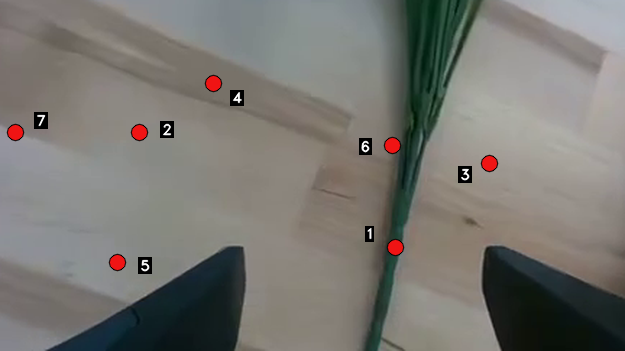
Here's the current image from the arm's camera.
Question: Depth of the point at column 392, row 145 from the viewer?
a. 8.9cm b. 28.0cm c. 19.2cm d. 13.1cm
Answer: c.

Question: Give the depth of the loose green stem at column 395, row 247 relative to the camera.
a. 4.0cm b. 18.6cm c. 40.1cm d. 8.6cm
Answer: b.

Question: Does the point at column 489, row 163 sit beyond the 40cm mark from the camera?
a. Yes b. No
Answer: b.

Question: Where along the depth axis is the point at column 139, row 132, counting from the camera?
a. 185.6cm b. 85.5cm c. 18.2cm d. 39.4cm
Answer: c.

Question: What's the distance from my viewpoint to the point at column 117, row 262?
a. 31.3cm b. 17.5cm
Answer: b.

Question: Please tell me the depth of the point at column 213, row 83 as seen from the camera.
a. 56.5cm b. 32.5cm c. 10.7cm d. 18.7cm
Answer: d.

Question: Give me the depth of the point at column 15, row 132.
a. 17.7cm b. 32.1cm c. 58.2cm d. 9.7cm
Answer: a.

